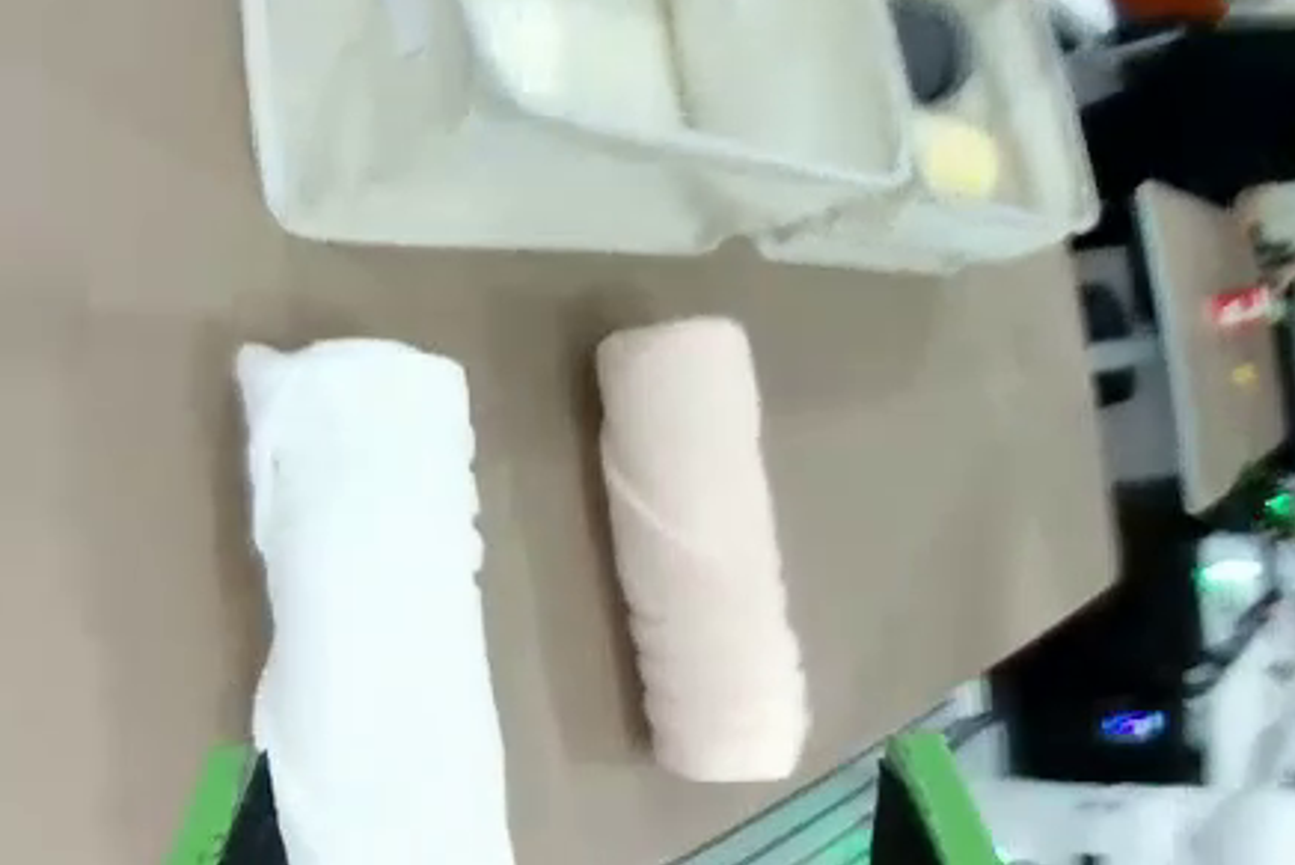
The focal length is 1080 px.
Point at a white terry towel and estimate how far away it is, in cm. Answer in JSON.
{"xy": [375, 717], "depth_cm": 33.6}
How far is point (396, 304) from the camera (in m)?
0.440
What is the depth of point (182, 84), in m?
0.380
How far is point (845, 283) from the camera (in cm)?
67.2
